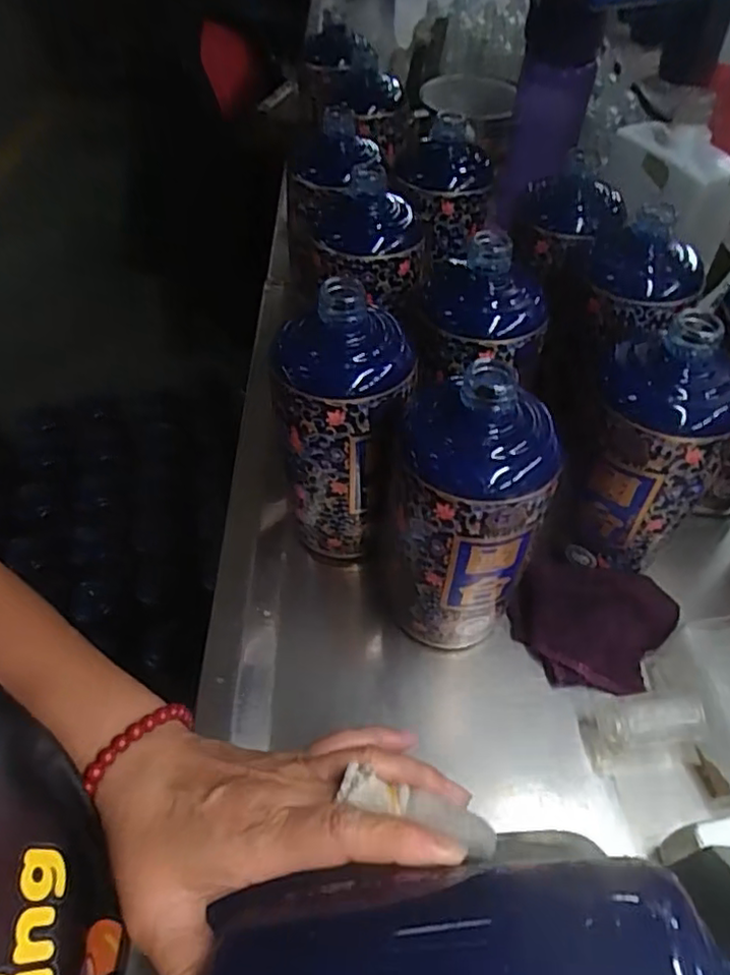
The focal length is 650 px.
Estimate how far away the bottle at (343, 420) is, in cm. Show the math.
Opposite edges: (378, 306), (306, 547)
Physical size ~ 15.3 cm
Apparent size = sqrt((378 - 306)**2 + (547 - 306)**2) = 252 px
Depth = focal length * physical size / apparent size = 650 * 15.3 / 252 = 39.5 cm
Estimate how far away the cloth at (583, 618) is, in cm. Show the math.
Opposite edges: (508, 611), (666, 640)
Physical size ~ 9.9 cm
Apparent size = sqrt((666 - 508)**2 + (640 - 611)**2) = 161 px
Depth = focal length * physical size / apparent size = 650 * 9.9 / 161 = 40.0 cm
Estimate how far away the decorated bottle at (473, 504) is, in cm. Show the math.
Opposite edges: (513, 370), (406, 632)
Physical size ~ 15.5 cm
Apparent size = sqrt((513 - 406)**2 + (632 - 370)**2) = 283 px
Depth = focal length * physical size / apparent size = 650 * 15.5 / 283 = 35.6 cm
